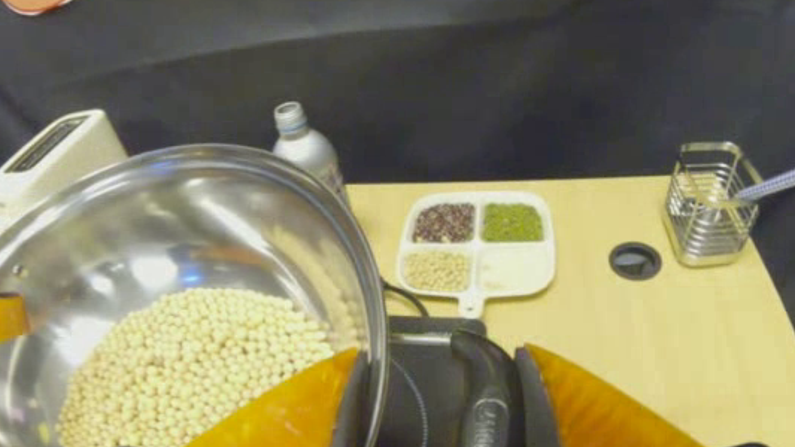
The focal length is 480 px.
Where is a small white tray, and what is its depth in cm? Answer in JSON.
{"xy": [510, 265], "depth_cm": 45.9}
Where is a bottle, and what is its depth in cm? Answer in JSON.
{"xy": [305, 146], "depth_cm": 43.4}
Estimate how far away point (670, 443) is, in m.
0.076
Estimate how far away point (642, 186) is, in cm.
55.5
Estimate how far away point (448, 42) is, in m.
0.627
